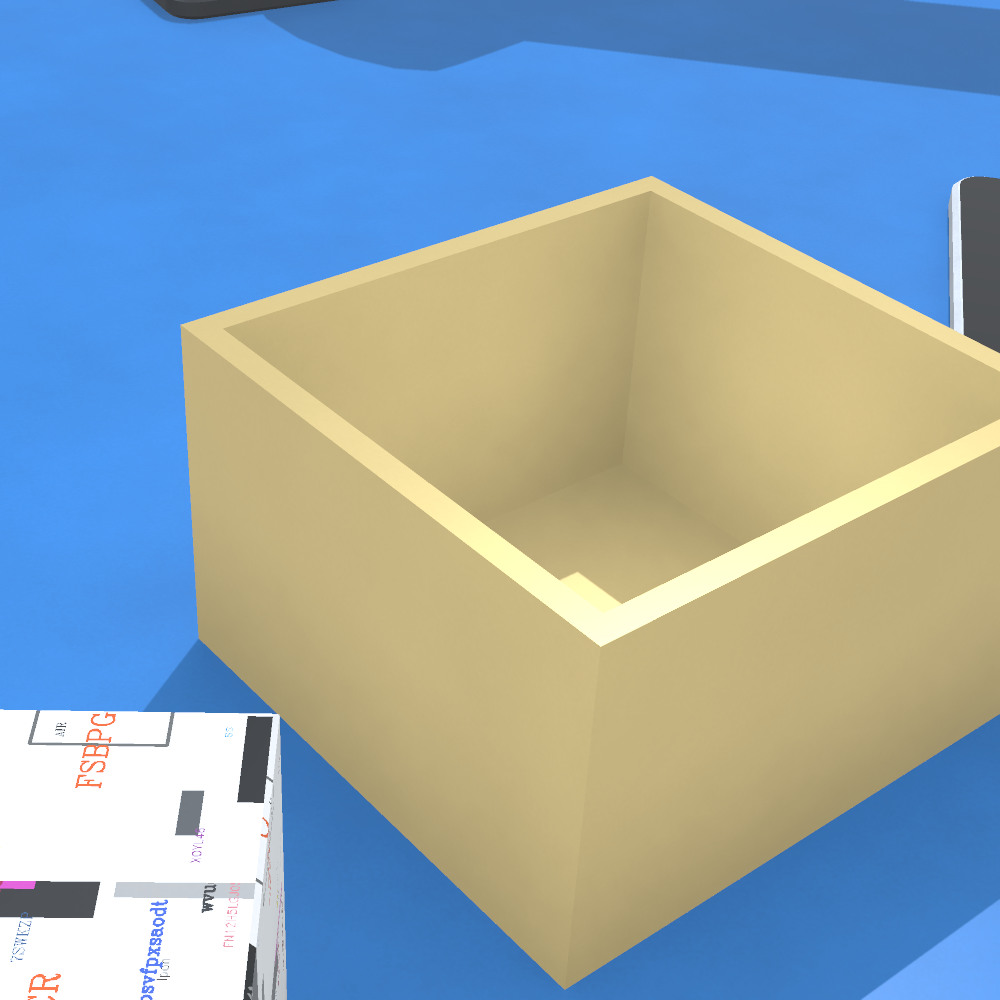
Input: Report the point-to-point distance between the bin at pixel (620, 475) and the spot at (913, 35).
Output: About 32.5 cm.
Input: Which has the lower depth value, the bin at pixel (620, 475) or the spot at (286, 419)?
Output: The spot at (286, 419).
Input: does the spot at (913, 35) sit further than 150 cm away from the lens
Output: No.
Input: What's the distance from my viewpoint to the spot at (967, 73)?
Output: About 61.9 cm.
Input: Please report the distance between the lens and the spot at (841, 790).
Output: About 31.0 cm.
